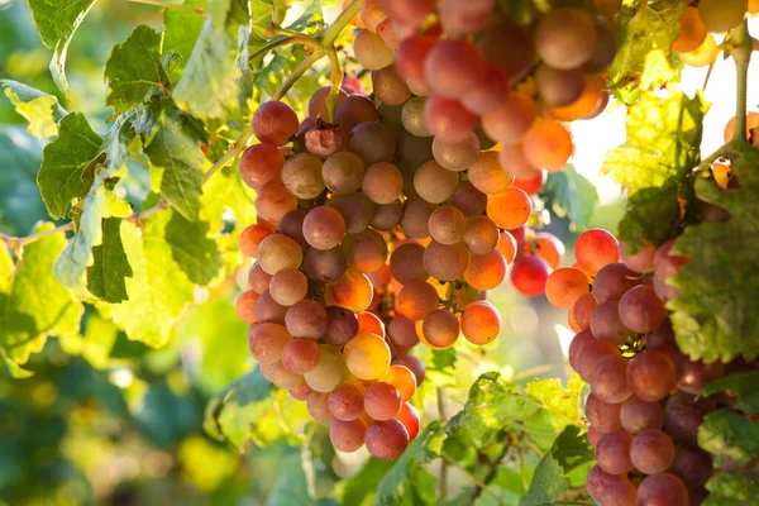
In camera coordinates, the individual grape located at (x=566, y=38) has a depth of 36 cm.
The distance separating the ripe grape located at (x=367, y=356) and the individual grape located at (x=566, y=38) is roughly 16 cm.
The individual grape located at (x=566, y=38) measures 2 cm across.
